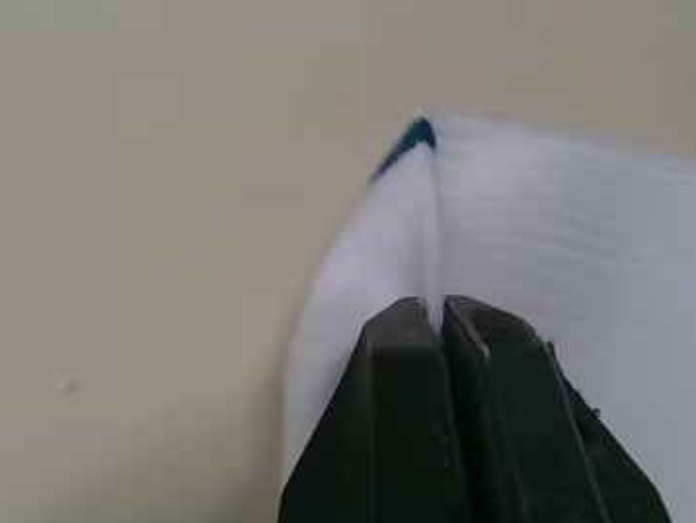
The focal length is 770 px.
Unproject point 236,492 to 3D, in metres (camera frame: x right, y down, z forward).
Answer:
(-0.016, 0.033, 0.110)

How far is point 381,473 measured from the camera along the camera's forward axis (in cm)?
6.2

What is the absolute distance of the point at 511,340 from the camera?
0.077 m

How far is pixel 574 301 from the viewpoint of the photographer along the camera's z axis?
0.375 ft

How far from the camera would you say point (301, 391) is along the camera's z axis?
0.112 metres

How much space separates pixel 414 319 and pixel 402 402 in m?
0.019

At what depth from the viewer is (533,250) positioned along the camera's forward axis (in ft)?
0.380

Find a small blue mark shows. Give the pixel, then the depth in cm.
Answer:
(412,141), 13.5 cm

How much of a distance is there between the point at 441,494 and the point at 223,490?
0.057 metres

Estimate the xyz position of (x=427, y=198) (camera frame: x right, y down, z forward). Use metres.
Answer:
(0.012, -0.010, 0.116)

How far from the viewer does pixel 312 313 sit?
115 mm

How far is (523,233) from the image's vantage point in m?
0.117

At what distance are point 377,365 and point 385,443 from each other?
0.010 metres

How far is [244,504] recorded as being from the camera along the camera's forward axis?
10.9cm

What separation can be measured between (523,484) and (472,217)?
61 mm
